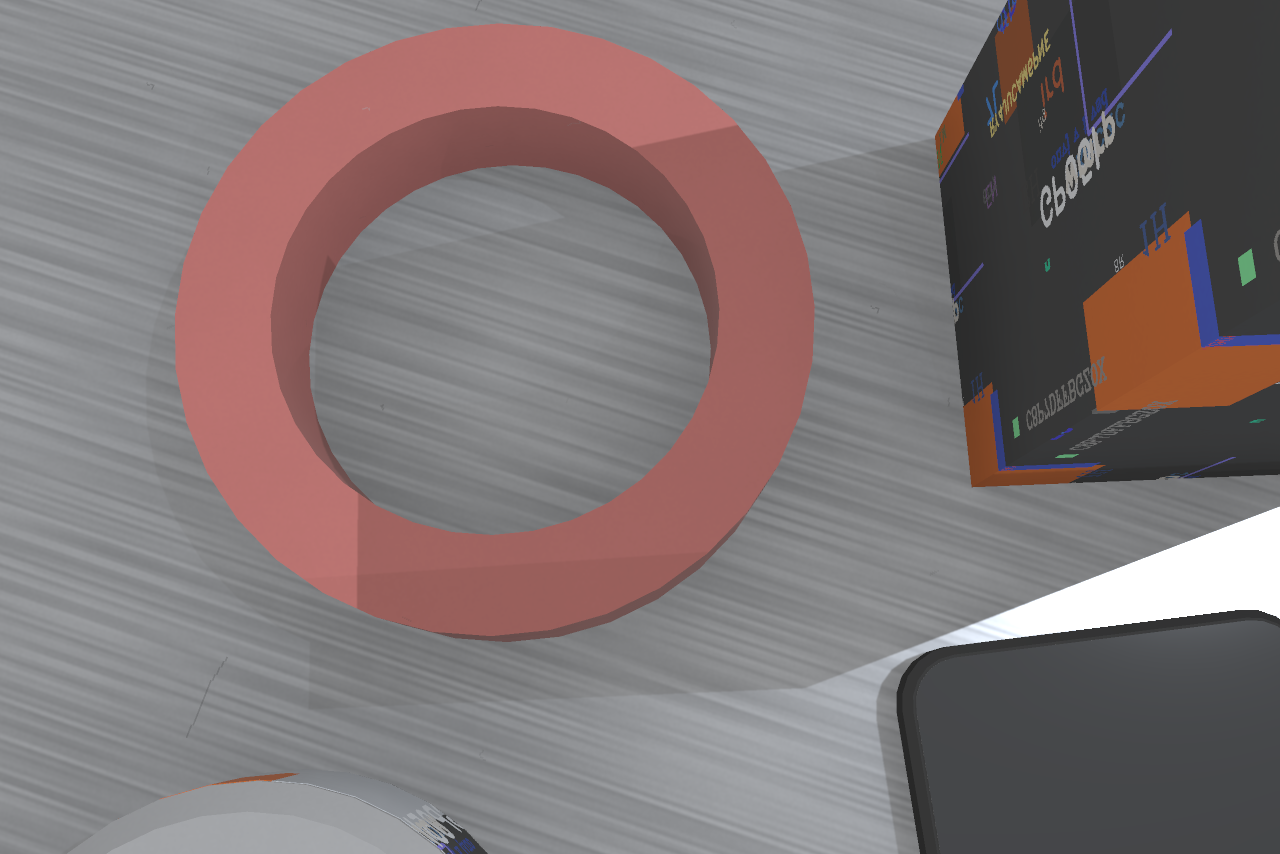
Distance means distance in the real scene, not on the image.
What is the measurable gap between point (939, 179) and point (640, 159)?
6.2 cm

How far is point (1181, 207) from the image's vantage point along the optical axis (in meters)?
0.132

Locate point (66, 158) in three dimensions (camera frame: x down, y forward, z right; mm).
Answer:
(-53, 231, -113)

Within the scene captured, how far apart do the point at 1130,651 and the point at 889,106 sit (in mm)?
113

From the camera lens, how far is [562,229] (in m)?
0.228

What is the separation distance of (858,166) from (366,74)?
0.311 ft

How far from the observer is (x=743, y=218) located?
20.3 centimetres

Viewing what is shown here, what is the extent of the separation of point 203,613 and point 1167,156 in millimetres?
172

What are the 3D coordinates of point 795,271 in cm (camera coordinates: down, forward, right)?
(-2.7, 20.1, 2.7)

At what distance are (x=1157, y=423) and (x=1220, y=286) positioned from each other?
0.156 ft

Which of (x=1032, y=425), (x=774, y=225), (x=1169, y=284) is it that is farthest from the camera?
(x=774, y=225)

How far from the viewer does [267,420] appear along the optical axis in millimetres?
195

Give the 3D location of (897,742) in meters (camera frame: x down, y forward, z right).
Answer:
(0.056, 0.208, 0.045)

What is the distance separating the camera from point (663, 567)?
19.0 cm

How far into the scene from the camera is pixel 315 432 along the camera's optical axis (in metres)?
0.211

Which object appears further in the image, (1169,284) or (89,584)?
(89,584)

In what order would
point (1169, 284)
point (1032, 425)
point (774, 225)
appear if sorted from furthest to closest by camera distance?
point (774, 225) → point (1032, 425) → point (1169, 284)

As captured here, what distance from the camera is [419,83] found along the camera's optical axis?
20.9cm

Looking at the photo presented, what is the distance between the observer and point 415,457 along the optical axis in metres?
0.219

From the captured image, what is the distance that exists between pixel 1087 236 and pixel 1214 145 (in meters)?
0.035

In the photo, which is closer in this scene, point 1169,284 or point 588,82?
point 1169,284

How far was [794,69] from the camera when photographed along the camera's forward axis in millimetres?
236
